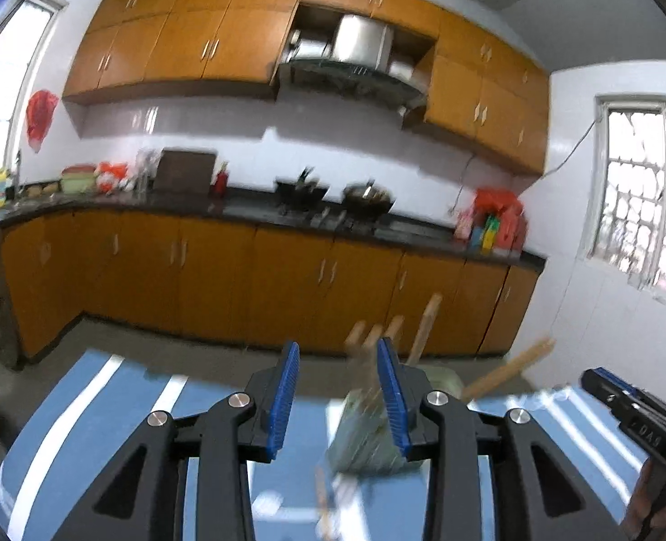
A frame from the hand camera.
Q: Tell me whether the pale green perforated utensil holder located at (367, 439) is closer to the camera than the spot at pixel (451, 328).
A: yes
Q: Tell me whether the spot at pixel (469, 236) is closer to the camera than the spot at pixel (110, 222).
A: no
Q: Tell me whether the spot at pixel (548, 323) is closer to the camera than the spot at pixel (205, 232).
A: no
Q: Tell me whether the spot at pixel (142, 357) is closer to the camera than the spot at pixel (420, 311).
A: yes
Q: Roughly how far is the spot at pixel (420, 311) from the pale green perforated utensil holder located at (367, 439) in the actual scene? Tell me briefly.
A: Straight line: 1.40 m.
